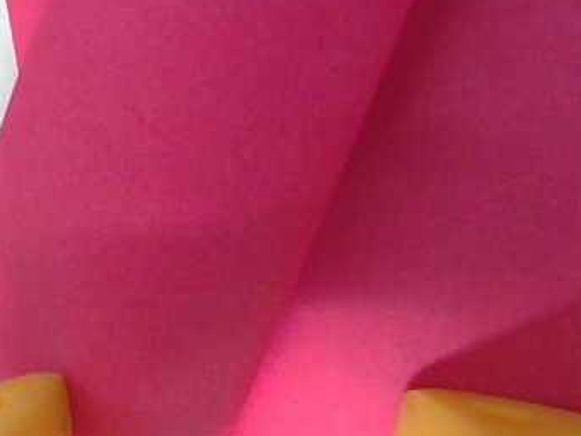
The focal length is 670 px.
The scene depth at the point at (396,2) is 3in.
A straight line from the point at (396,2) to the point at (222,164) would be 1in long.
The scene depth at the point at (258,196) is 3in.
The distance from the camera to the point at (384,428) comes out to 4in.
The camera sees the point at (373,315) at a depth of 3in.
